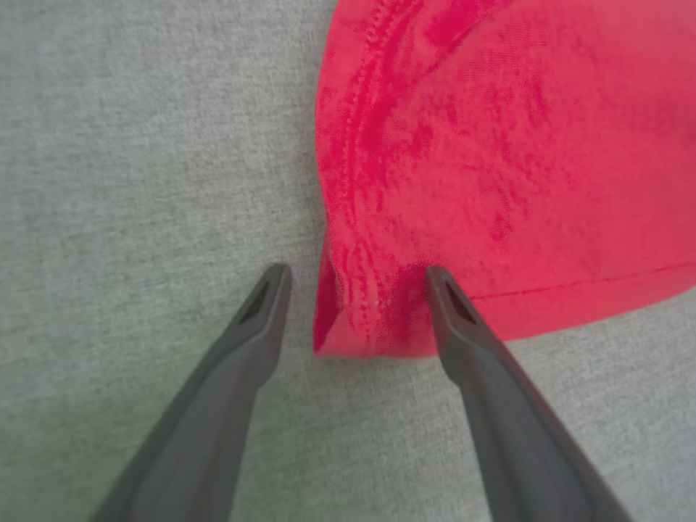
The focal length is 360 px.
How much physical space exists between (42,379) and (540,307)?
5.88 inches

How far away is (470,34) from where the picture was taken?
112 mm

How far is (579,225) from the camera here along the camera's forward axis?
0.115 metres

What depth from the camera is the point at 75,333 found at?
0.100 m

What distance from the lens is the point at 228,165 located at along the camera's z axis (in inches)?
4.33

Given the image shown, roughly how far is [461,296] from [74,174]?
0.369 ft

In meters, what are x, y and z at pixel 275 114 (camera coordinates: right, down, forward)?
(-0.023, -0.047, 0.114)

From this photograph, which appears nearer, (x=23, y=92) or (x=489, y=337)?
(x=489, y=337)

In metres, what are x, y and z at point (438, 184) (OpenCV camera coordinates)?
(0.029, -0.024, 0.111)

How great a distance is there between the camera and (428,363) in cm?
11.6

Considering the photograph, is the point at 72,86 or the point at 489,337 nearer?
the point at 489,337

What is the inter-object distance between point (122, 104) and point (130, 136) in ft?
0.035

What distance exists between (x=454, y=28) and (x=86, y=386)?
155mm

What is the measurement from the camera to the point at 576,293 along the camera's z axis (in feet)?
0.398

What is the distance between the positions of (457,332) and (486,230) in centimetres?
4.7

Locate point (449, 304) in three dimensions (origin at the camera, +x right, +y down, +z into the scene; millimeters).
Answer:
(25, 11, 88)

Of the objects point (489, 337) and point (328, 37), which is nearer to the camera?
point (489, 337)

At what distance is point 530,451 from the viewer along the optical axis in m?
0.057

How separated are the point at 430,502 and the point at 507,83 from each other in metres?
0.138

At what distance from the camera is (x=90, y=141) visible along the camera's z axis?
0.105 metres

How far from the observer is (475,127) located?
0.110m
